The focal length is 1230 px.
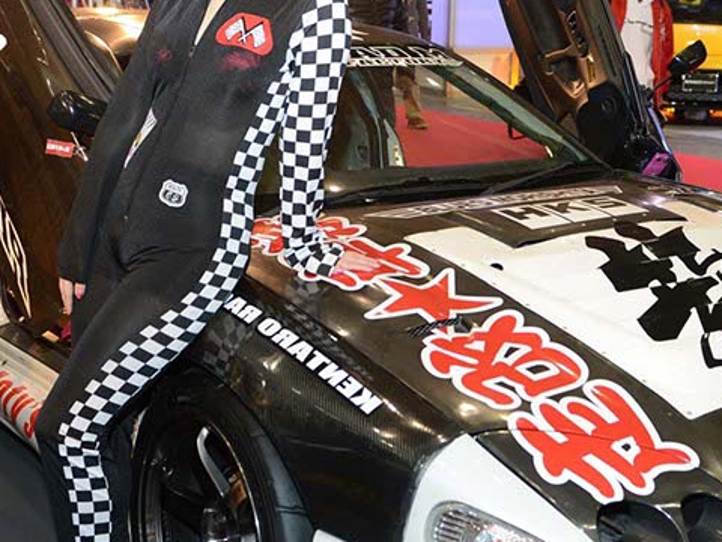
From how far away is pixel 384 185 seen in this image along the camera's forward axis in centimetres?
295

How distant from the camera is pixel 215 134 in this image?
209 cm

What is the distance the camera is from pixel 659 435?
6.46 ft

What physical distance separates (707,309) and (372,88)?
1169 mm

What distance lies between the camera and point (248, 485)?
7.11 ft

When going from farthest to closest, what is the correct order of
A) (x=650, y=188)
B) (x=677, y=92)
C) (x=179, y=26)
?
(x=677, y=92) → (x=650, y=188) → (x=179, y=26)

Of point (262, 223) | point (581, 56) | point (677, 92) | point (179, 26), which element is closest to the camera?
point (179, 26)

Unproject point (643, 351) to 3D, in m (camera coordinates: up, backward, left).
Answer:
(-0.14, -2.18, -0.51)

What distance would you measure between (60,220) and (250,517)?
38.3 inches

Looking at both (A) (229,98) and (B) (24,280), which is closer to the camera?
(A) (229,98)

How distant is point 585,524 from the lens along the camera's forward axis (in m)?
1.82

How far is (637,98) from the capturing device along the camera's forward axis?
3659 millimetres

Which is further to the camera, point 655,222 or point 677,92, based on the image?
point 677,92

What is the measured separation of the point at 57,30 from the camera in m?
2.93

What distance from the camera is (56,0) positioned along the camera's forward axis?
2977 millimetres

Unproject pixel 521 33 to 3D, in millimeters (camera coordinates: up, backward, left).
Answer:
(764, -3940, -517)

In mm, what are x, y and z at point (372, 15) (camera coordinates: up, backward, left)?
(1385, -6697, -64)

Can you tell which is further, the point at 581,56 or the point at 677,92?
the point at 677,92

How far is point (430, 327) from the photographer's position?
2196 mm

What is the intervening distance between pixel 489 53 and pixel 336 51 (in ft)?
43.9

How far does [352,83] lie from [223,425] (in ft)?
3.90

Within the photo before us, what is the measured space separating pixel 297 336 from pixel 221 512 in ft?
1.39

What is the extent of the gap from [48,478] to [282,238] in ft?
2.11
